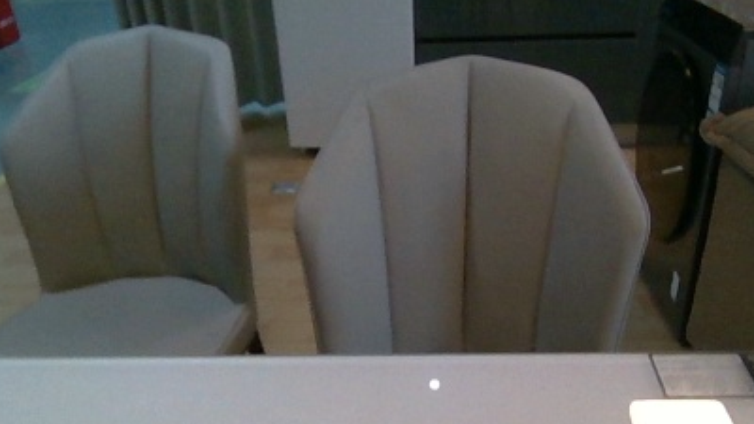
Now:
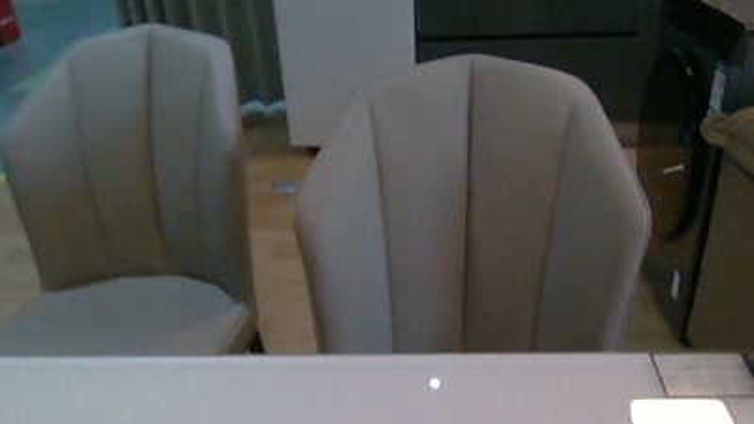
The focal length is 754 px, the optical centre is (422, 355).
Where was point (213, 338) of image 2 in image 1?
[213, 339]
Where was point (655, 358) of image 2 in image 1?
[653, 359]
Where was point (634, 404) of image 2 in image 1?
[633, 404]
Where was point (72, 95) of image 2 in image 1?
[72, 96]
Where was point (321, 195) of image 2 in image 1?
[320, 196]
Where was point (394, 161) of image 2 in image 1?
[394, 162]
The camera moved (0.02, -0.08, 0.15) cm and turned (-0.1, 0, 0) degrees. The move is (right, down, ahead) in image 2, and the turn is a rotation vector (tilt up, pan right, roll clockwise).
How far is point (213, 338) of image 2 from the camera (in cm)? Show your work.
Match in image 1: (213, 339)
Lens distortion: small
With the camera's turn undone = (213, 339) rotated by (0.1, 0, 0) degrees = (213, 338)
Disparity in x = 213 − 213 = 0 px, too small to triangulate
Depth ≈ 137.0 cm
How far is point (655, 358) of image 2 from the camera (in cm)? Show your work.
Match in image 1: (653, 359)
Lens distortion: small
With the camera's turn undone = (653, 359) rotated by (0.1, 0, 0) degrees = (653, 358)
Disparity in x = 653 − 655 = -2 px, too small to triangulate
Depth ≈ 78.2 cm
